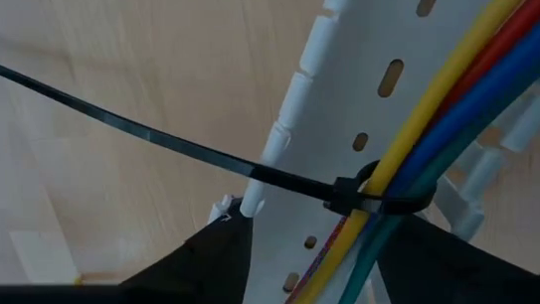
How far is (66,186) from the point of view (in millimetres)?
175

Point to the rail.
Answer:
(357, 97)

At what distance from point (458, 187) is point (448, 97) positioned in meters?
0.03

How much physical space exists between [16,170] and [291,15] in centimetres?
17.3

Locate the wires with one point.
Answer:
(457, 87)

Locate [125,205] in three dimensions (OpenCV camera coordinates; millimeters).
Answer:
(-75, 28, 168)

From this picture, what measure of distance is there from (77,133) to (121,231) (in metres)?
0.06

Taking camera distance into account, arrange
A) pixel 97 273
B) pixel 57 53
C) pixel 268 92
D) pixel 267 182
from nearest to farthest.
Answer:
1. pixel 267 182
2. pixel 268 92
3. pixel 57 53
4. pixel 97 273

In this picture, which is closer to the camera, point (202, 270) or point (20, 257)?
point (202, 270)

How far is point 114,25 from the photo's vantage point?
0.455ft

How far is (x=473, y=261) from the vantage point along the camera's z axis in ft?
0.20

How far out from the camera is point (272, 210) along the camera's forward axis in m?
0.10

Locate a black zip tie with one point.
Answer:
[345, 195]

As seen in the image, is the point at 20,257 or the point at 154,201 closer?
the point at 154,201

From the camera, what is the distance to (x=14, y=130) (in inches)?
6.78

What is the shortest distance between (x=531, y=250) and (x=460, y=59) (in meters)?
0.10

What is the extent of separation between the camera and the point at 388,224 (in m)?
0.09

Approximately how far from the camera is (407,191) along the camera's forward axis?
0.08m

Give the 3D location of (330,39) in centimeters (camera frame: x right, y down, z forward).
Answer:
(1.5, -2.8, 8.0)

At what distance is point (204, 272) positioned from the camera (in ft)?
0.20
